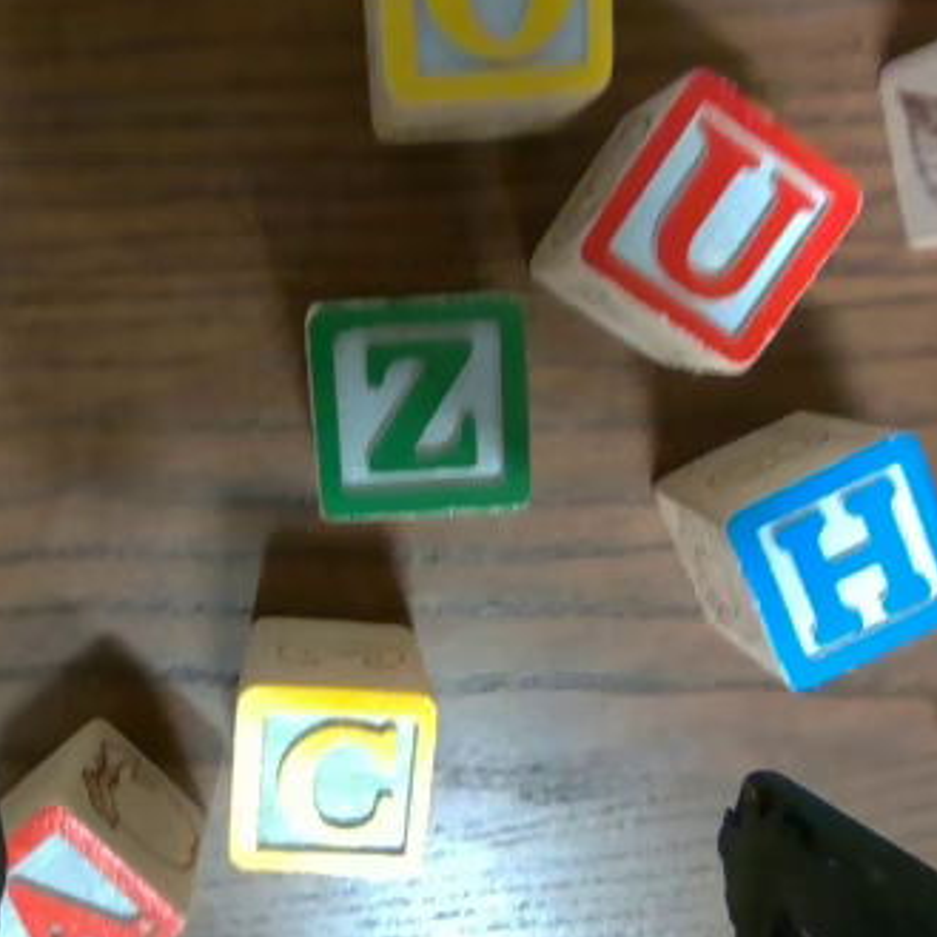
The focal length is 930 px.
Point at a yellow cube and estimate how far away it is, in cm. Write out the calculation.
Pixel: (334, 702)
Edges: (327, 872), (343, 625)
Size in the image = sqrt((343 - 327)**2 + (872 - 625)**2) = 248 px
Real size ~ 3.9 cm
Distance from the camera = focal length * real size / size in the image = 930 * 3.9 / 248 = 14.6 cm
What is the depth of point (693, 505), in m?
0.146
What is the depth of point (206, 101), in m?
0.147
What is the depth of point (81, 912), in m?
0.139
